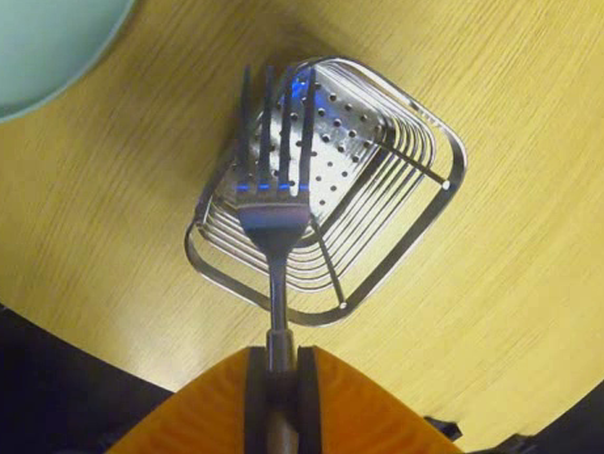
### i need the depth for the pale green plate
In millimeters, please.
It's roughly 185 mm from the lens.

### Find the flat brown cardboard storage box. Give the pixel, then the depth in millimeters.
I don't see the flat brown cardboard storage box anywhere in the frame.

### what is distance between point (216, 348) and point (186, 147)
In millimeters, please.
Estimated: 157 mm.

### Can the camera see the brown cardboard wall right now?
no

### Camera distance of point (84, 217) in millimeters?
Roughly 241 mm from the viewpoint.

